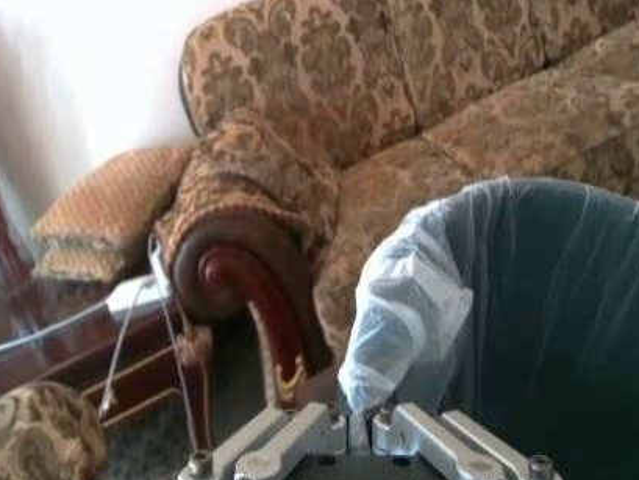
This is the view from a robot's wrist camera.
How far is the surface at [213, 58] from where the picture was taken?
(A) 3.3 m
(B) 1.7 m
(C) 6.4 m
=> B
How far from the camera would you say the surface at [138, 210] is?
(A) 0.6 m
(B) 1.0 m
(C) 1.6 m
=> C
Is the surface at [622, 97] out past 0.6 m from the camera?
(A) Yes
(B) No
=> A
